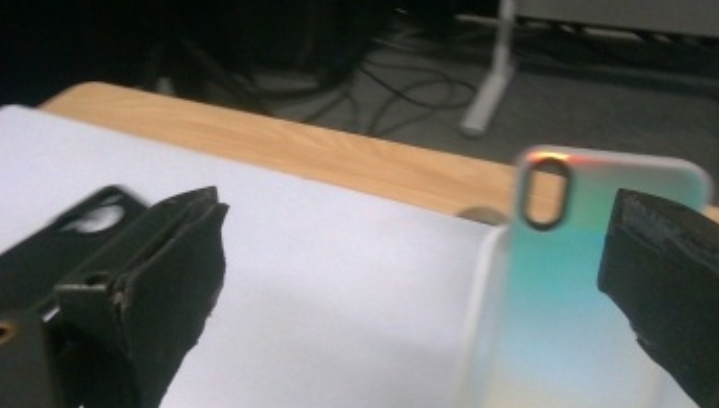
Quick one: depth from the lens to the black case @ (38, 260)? Around 13.2 inches.
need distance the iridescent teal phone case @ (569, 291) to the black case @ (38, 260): Roughly 13.9 inches in a straight line.
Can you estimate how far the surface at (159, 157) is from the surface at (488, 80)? Estimated: 55.9 inches.
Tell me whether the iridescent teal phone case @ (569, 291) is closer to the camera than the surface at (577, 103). Yes
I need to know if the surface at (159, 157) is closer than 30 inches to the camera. Yes
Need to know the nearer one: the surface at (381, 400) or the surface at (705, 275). The surface at (705, 275) is nearer the lens.
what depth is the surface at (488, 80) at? Roughly 63.9 inches.
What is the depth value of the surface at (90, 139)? The depth is 18.2 inches.
